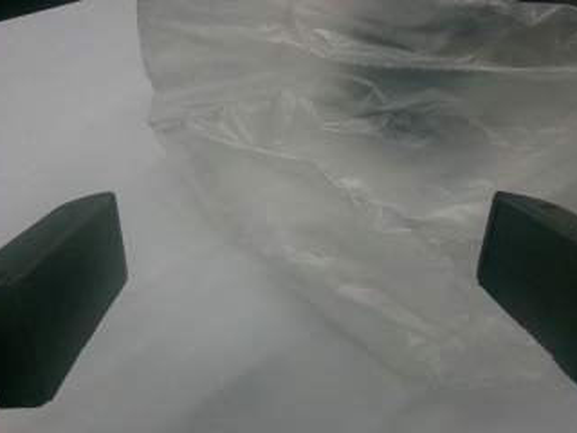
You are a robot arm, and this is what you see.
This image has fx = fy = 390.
| depth of the spot at pixel x=150, y=221 | 16.4 centimetres |
| the spot at pixel x=311, y=296 depth (from camera) | 13.4 centimetres |
| line length the spot at pixel x=311, y=296 to the spot at pixel x=273, y=89 | 7.0 centimetres |
| spatial distance the spot at pixel x=226, y=309 to the spot at pixel x=439, y=269 | 7.3 centimetres |
| the spot at pixel x=273, y=89 observed depth | 12.6 centimetres |
